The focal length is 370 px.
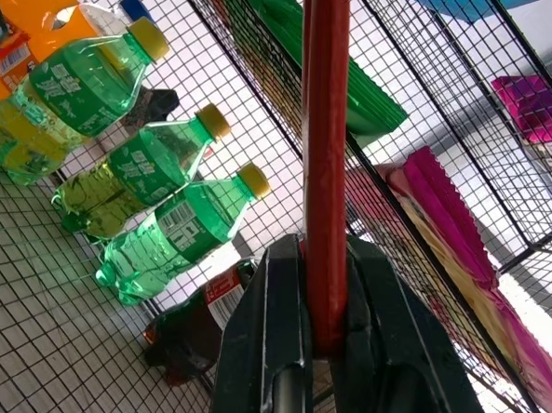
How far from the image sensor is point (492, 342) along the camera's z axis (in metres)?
0.167

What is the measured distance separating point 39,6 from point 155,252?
22.0 centimetres

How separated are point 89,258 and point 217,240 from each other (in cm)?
11.3

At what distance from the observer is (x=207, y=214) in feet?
0.959

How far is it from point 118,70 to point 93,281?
0.166m

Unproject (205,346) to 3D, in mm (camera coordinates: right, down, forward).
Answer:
(-54, 108, 280)

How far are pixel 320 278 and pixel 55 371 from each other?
0.683ft

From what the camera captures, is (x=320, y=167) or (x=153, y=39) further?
(x=153, y=39)

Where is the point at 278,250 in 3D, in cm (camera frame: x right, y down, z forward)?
(0.1, 1.0, 8.3)

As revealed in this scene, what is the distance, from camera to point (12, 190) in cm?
27.4

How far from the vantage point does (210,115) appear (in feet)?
1.029

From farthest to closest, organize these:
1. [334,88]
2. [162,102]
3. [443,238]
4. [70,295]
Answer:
[162,102], [70,295], [443,238], [334,88]

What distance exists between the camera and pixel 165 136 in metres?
0.302

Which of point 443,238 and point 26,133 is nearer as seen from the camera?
point 443,238

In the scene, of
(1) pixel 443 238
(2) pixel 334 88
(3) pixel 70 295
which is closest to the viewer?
(2) pixel 334 88

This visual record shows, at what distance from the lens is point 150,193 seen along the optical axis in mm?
299

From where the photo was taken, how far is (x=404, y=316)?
0.217 ft

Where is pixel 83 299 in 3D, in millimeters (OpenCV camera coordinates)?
(-143, 69, 268)

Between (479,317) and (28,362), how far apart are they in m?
0.230

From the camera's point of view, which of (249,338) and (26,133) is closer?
(249,338)

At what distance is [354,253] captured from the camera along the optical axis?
0.081 metres

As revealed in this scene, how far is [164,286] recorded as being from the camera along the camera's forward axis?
1.002 feet
